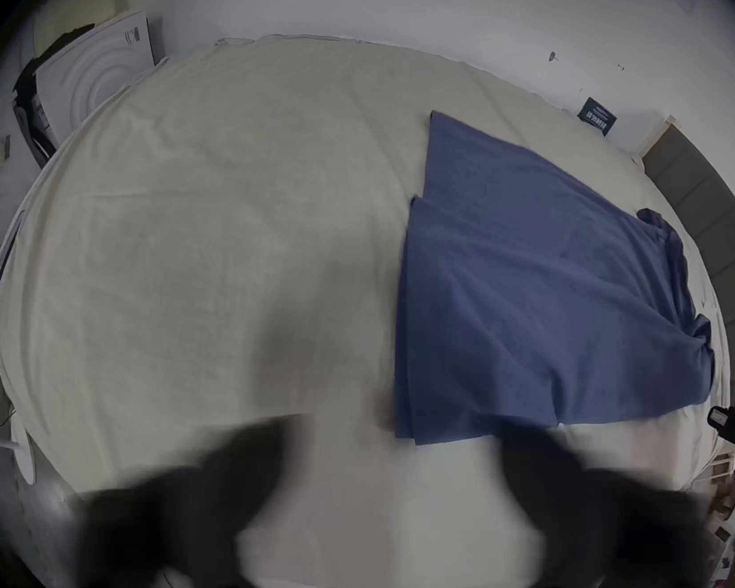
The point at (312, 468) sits 11.4 cm from the camera.
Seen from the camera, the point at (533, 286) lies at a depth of 17.5 cm.
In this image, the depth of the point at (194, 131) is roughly 21.7 cm.
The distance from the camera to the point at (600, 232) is 23.0 cm.
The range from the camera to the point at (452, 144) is 24.2 cm.
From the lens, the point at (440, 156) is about 22.8 cm away.
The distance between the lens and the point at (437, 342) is 14.5 cm.
